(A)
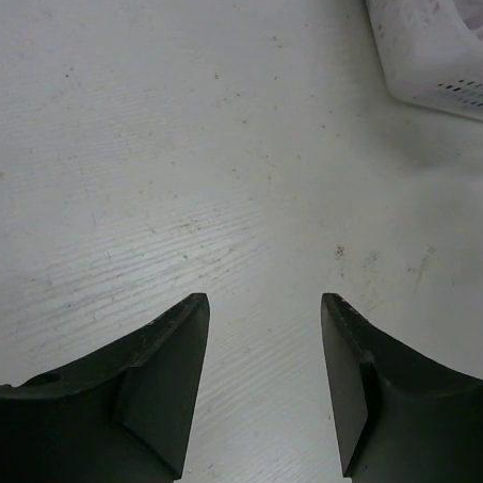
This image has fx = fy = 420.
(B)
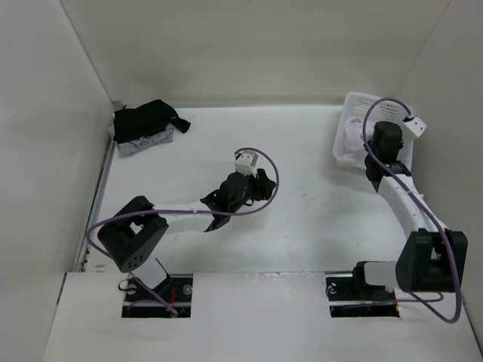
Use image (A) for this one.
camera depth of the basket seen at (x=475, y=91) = 36.9 cm
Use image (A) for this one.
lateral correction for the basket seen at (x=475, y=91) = Right
